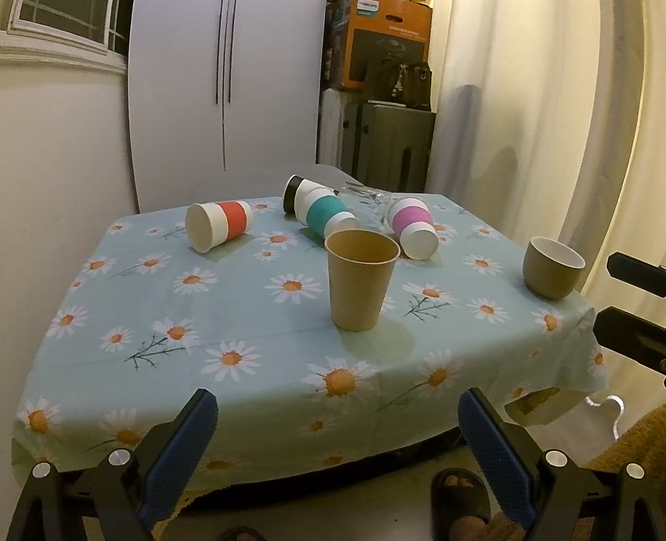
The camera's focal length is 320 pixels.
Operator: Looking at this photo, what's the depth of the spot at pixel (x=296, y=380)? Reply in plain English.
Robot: 260 millimeters from the camera.
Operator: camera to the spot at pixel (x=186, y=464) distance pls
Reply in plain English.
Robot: Maybe 78 millimeters.
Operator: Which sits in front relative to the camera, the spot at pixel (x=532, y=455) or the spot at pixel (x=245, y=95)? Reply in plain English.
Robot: The spot at pixel (x=532, y=455) is the nearer one.
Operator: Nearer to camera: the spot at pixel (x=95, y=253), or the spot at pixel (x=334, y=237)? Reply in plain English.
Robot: The spot at pixel (x=334, y=237).
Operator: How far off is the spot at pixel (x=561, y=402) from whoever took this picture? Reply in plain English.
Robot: Maybe 506 millimeters.
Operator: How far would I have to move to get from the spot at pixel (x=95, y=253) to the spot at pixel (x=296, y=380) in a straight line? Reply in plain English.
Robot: That's roughly 439 millimeters.
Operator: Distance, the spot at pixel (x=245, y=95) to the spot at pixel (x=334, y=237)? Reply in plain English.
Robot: About 1456 millimeters.
